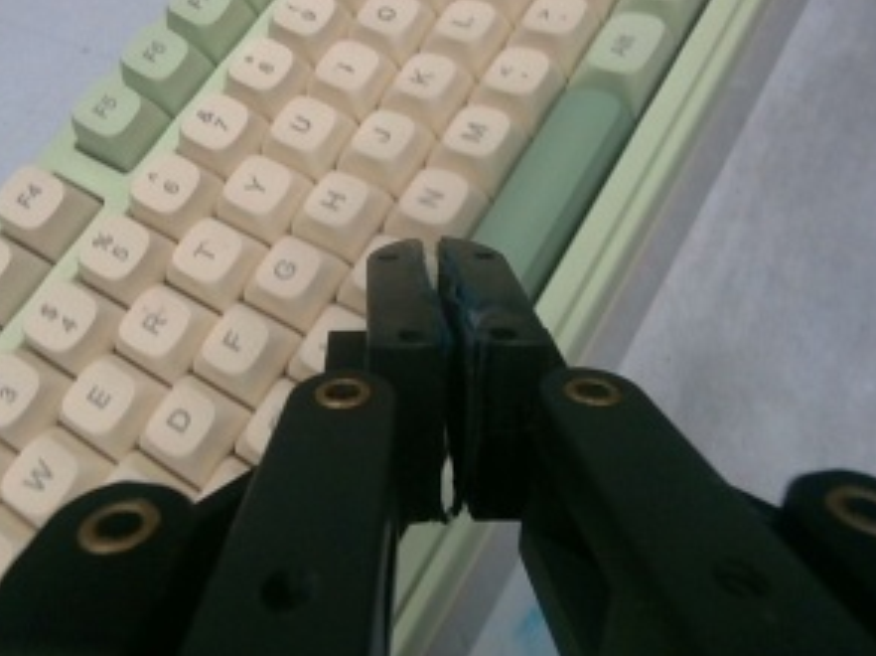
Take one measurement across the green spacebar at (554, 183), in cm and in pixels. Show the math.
Physical span ≈ 1.7 cm
Opposite edges: (520, 163), (589, 205)
Span in pixels = √((589 - 520)² + (205 - 163)²) = 81 px
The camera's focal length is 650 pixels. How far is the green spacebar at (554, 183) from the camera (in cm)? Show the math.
Distance = focal length × physical span / span in pixels = 650 × 1.7 / 81 = 13.6 cm
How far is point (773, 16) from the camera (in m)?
0.168
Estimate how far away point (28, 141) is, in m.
0.216
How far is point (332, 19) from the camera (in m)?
0.161
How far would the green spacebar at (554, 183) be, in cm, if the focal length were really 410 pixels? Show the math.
Distance = focal length × physical span / span in pixels = 410 × 1.7 / 81 = 8.6 cm
